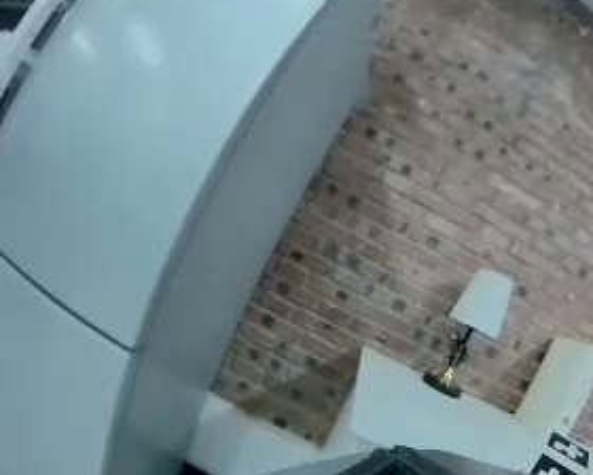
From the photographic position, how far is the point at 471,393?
2.837 ft

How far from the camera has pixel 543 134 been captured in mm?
926

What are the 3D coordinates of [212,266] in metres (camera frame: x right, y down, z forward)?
(-0.159, 0.051, 0.614)

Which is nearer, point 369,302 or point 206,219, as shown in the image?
point 206,219

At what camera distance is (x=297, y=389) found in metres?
0.979

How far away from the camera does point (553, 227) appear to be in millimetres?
878

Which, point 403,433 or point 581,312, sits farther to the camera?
point 581,312

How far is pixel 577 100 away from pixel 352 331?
4.063ft

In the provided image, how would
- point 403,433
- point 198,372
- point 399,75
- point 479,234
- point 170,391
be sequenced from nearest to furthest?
point 403,433
point 170,391
point 198,372
point 479,234
point 399,75

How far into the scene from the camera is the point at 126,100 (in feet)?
1.589

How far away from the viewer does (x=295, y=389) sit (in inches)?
38.61

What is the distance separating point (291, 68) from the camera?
512 mm

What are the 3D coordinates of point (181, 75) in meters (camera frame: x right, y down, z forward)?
(-0.179, -0.244, 0.476)

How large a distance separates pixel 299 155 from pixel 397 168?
389 millimetres

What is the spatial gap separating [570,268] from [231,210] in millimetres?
1094

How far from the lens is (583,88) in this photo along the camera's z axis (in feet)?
2.999

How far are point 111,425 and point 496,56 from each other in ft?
5.022

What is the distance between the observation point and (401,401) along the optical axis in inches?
22.53

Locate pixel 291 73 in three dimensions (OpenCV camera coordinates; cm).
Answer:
(-1.7, -27.1, 52.0)

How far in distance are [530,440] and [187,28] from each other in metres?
1.195

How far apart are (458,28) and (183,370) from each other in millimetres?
1428

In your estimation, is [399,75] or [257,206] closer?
[257,206]

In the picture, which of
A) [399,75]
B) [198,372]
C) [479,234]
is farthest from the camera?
[399,75]
